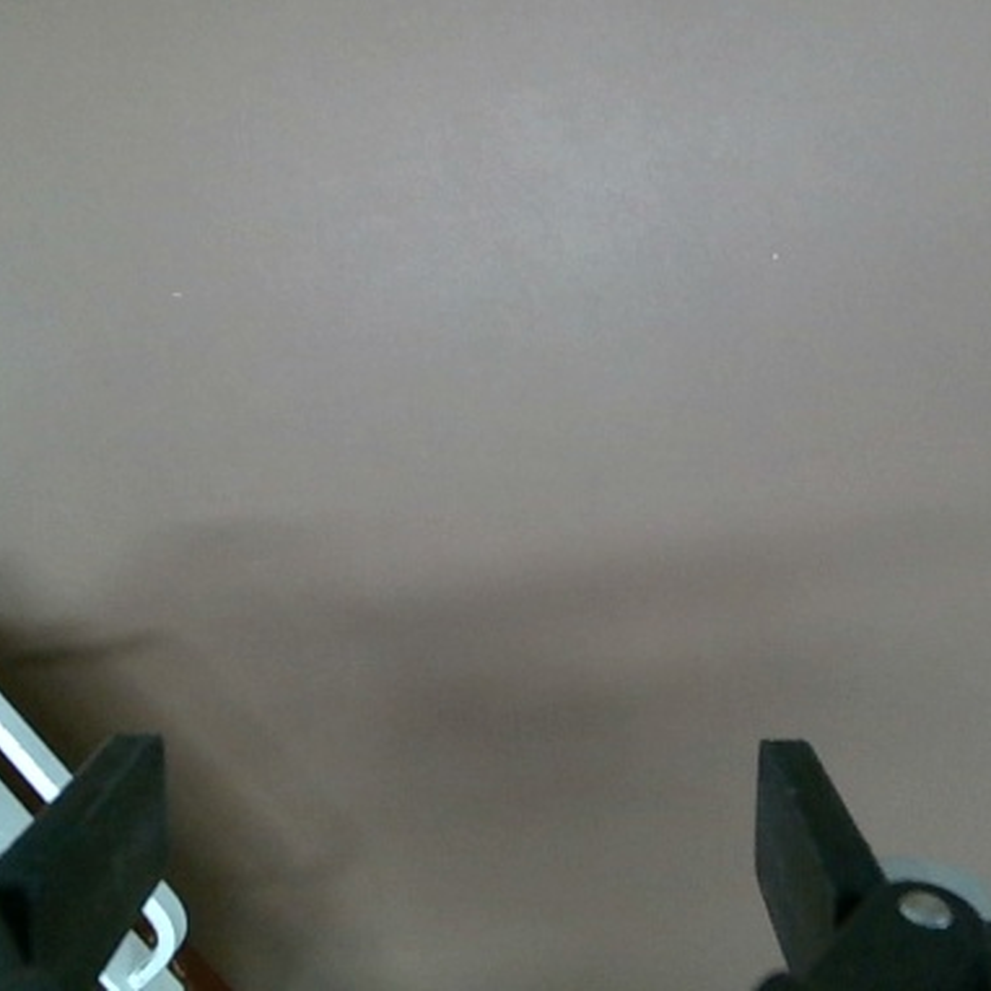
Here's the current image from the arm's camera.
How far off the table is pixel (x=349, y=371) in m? about 0.000 m
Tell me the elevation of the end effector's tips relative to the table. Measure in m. about 0.372 m
